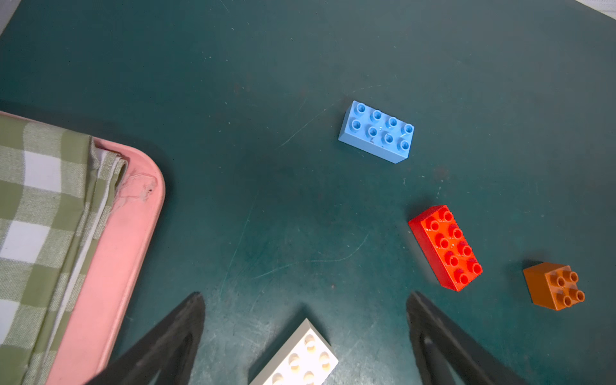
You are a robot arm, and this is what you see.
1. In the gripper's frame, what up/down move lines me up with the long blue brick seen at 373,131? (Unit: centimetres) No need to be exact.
The gripper should go 4 centimetres up.
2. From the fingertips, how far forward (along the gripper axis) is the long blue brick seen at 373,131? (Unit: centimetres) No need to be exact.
Roughly 13 centimetres ahead of the tips.
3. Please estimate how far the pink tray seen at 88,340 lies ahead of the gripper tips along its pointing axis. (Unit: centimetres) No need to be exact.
2 centimetres along the approach axis.
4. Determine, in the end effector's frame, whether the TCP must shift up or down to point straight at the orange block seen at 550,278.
Go down.
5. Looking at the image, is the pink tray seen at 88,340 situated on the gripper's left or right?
The pink tray seen at 88,340? left.
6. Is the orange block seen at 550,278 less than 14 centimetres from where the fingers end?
nope
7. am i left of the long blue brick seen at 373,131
yep
